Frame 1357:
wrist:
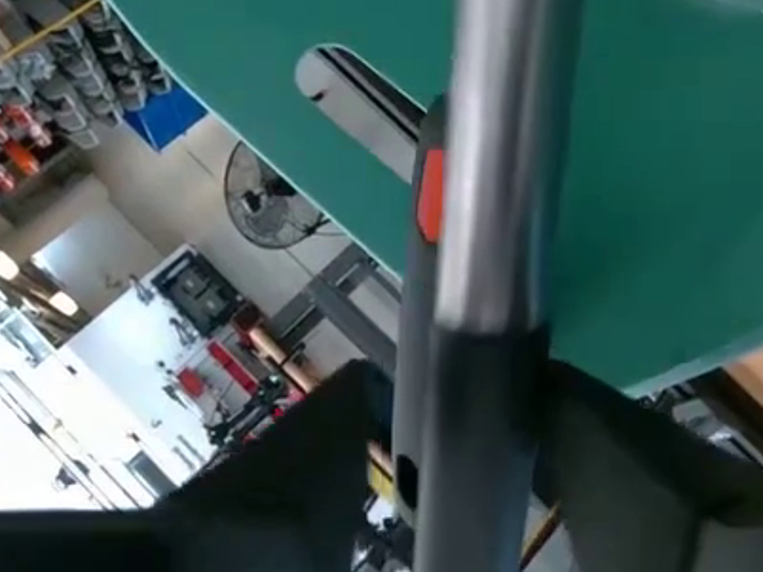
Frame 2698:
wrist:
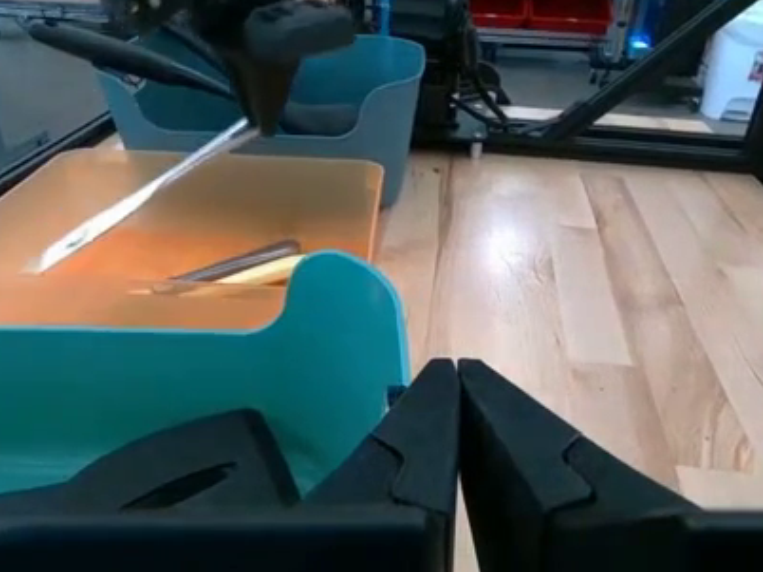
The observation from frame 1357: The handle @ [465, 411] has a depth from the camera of 97 mm.
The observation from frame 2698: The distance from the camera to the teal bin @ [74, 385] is 288 mm.
